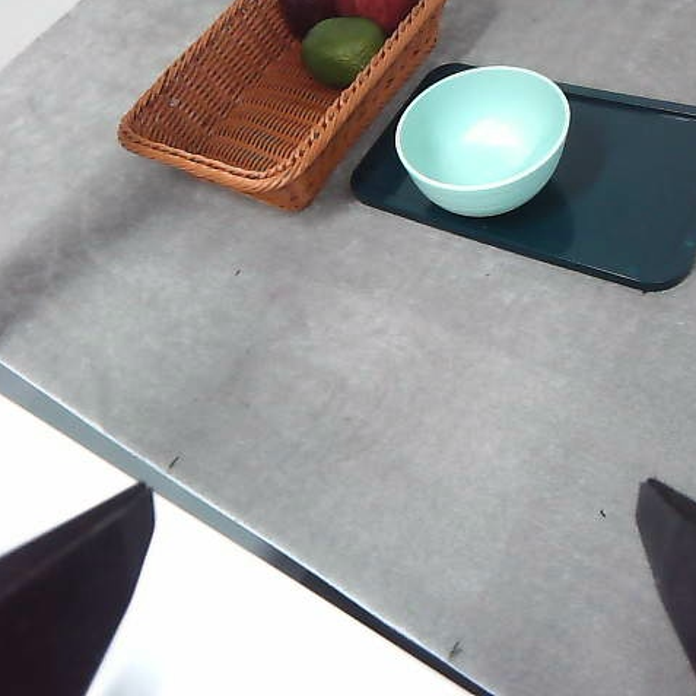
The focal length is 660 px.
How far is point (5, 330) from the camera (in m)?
0.54
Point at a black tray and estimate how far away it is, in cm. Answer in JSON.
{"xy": [625, 213], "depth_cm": 45.6}
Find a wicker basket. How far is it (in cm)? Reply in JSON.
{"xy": [235, 113], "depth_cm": 60.5}
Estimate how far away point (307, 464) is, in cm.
41.5
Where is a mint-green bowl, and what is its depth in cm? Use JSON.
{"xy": [482, 134], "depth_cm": 50.6}
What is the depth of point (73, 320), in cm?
52.9
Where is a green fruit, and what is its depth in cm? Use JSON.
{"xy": [340, 45], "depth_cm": 54.3}
